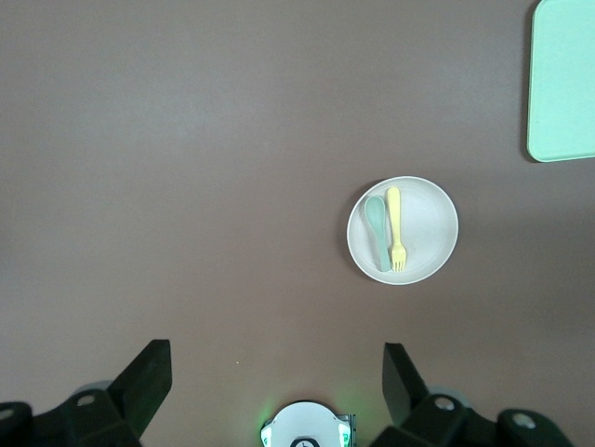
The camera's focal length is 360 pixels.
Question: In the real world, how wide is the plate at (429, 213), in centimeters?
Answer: 19.9 cm

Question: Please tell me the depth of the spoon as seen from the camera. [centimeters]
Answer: 64.0 cm

